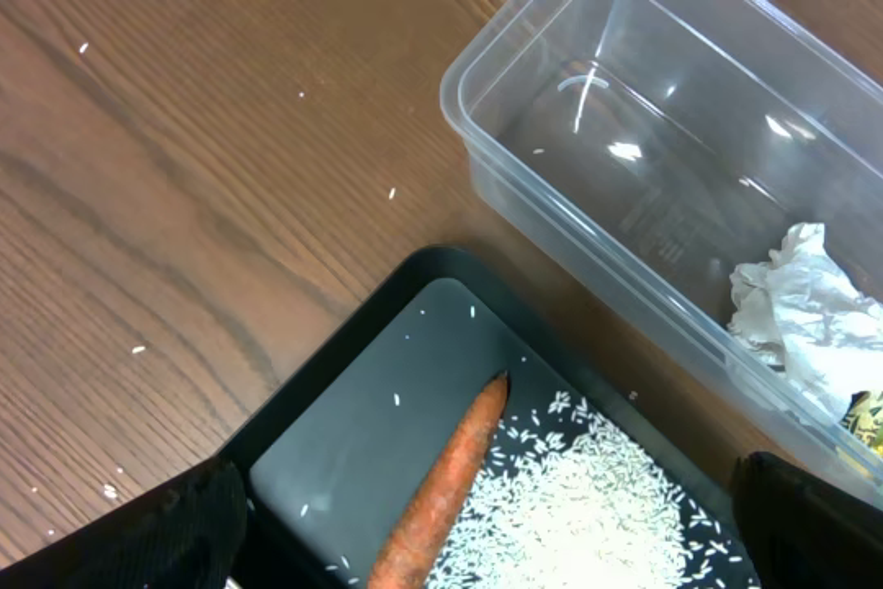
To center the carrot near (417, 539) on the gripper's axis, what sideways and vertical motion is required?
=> To center the carrot near (417, 539) on the tool axis, the gripper moves 3.3 cm left and 15.2 cm down.
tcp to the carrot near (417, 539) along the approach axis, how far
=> About 11.2 cm.
